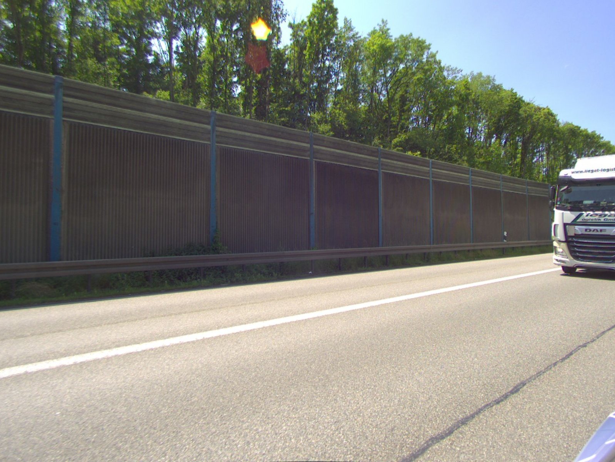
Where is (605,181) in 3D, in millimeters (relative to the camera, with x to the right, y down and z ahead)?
(9081, -1462, 11430)

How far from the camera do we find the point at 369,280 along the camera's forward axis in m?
10.6

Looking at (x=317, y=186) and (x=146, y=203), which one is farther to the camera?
(x=317, y=186)

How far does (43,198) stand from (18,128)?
158 cm

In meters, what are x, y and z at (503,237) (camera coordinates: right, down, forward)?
(12.46, 0.41, 24.03)

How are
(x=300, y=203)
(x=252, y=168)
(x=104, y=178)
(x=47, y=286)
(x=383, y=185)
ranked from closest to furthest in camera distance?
(x=47, y=286)
(x=104, y=178)
(x=252, y=168)
(x=300, y=203)
(x=383, y=185)

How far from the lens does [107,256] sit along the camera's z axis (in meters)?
9.92

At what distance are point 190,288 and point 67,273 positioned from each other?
254cm

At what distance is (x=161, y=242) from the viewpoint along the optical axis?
35.5 feet

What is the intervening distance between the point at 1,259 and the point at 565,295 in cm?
1253

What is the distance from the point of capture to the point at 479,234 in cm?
2218

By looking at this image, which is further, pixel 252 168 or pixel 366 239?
pixel 366 239

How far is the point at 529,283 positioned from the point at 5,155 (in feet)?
43.3

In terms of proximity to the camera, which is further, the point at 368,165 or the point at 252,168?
the point at 368,165

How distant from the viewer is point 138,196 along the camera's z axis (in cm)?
1043

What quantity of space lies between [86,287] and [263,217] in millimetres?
5642

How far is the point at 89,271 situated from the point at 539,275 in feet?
40.8

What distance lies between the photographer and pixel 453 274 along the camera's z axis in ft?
39.7

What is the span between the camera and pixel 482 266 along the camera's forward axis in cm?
1448

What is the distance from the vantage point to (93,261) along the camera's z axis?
851 centimetres

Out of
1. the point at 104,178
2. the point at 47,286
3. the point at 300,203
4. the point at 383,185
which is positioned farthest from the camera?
the point at 383,185

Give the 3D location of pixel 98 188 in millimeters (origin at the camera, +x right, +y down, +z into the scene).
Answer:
(-5324, -1039, 9832)

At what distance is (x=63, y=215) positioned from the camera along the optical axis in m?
9.40
